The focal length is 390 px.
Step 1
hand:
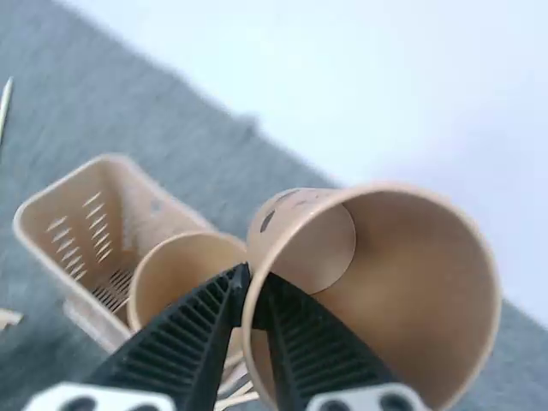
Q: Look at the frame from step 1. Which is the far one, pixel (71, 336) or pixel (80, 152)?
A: pixel (80, 152)
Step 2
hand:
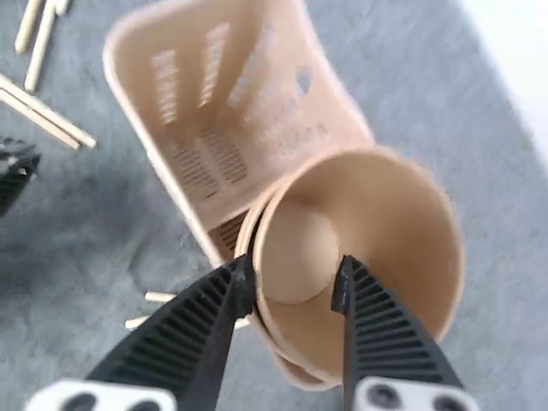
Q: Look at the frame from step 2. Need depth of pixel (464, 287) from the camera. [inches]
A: 14.1 inches
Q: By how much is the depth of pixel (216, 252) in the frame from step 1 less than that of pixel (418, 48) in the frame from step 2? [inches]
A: 3.1 inches
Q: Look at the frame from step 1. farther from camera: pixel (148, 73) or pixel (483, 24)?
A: pixel (148, 73)
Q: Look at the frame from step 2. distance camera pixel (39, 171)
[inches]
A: 10.6 inches
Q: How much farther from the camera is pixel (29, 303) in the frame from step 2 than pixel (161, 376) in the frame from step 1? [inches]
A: 7.1 inches
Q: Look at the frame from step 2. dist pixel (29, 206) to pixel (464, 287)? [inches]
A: 14.2 inches
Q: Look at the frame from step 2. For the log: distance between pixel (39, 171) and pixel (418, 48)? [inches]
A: 12.8 inches
